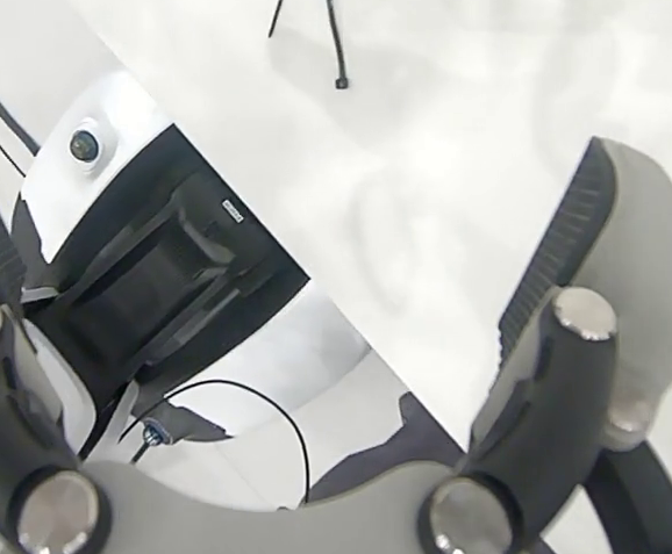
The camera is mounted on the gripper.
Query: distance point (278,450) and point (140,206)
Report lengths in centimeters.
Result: 100.0 cm.
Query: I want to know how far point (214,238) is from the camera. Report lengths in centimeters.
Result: 90.0 cm.
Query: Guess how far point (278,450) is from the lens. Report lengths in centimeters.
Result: 168.5 cm.
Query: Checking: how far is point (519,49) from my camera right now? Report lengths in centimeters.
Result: 19.7 cm.
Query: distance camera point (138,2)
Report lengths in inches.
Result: 9.5 in.
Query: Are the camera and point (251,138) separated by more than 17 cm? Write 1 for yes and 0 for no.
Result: 1
